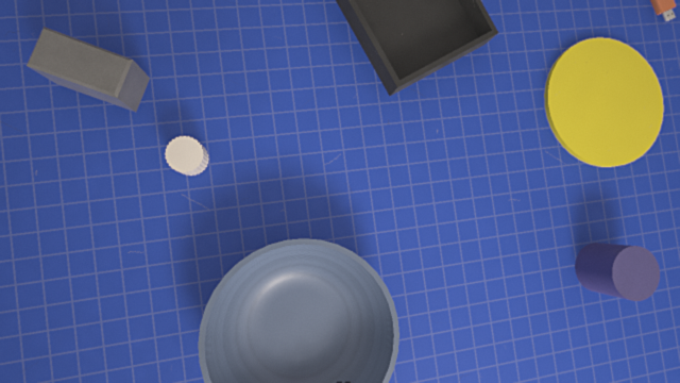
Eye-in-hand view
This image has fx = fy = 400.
Operator: How far is it from the coaster @ (x=604, y=102) over to the block @ (x=88, y=69), in centimeters? A rough figure will do.
Robot: Around 32 cm
Operator: Tell me the distance from the camera to the coaster @ (x=604, y=102). Answer in centimeters. A rough figure will do.
Robot: Around 28 cm
Operator: How far apart are the bowl @ (x=300, y=319) and the cap @ (x=186, y=155) in real space, point to point, in centimeters? A rough figure will do.
Robot: Around 11 cm
Operator: Estimate how far from the lens the cap @ (x=186, y=155) is. Answer in centimeters. A rough figure will do.
Robot: Around 22 cm
Operator: depth of the bowl @ (x=300, y=319)
Answer in centimeters. A rough figure will do.
Robot: Around 23 cm
Operator: Between pixel (x=119, y=154) and pixel (x=664, y=237), which is further from where the shot was taken?
Robot: Pixel (x=664, y=237)
